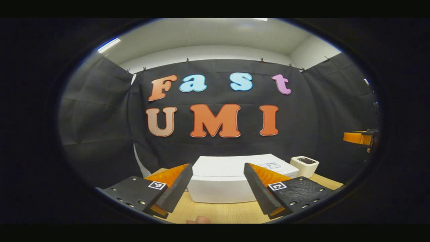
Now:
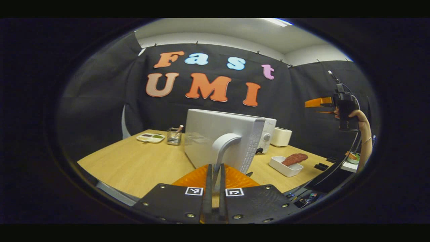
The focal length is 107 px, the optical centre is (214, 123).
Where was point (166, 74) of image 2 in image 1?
[164, 110]
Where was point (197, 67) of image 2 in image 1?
[195, 95]
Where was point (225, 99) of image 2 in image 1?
[238, 134]
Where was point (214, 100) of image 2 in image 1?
[224, 137]
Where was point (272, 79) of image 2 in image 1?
[289, 93]
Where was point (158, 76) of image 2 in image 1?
[155, 112]
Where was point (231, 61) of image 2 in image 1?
[234, 79]
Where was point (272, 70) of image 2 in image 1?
[286, 81]
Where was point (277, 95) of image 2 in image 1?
[298, 114]
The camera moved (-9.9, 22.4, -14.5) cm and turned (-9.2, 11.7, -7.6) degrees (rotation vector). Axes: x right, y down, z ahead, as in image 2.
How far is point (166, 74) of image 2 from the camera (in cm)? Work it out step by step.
In image 1: (164, 110)
Lens distortion: too large to triangulate
Estimated depth: about 88.2 cm
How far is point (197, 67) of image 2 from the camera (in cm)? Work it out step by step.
In image 1: (195, 95)
Lens distortion: too large to triangulate
Estimated depth: about 93.3 cm
